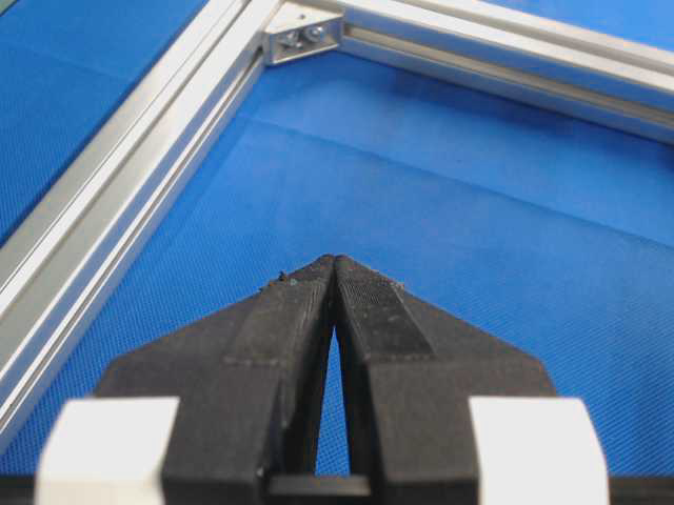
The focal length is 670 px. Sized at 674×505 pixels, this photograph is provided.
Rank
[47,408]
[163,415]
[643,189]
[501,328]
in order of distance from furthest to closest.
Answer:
[643,189] > [501,328] > [47,408] > [163,415]

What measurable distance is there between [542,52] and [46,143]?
0.728 ft

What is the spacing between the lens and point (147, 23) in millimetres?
344

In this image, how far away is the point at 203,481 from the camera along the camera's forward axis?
6.1 cm

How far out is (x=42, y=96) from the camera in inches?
12.10

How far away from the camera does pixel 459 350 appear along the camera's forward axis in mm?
81

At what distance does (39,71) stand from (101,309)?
14.3cm

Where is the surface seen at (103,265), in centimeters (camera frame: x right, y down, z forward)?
(-7.9, 0.6, 23.9)

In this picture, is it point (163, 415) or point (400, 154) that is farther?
point (400, 154)

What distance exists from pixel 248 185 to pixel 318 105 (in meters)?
0.06

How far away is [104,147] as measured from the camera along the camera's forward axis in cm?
25.1

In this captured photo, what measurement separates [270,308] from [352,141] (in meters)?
0.20

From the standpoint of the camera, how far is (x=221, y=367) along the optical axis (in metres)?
0.08

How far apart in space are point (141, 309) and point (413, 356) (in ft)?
0.59

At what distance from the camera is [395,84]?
1.068 ft

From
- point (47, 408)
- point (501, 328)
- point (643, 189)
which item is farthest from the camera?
point (643, 189)

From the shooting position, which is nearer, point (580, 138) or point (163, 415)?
point (163, 415)

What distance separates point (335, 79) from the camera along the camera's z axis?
0.33 meters

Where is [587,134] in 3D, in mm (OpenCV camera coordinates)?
(122, -53, 311)

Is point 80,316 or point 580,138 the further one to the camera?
point 580,138

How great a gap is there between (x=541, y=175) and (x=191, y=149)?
0.15 meters

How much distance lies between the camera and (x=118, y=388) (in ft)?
0.24

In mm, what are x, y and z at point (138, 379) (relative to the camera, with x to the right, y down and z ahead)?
(-21, 15, 74)
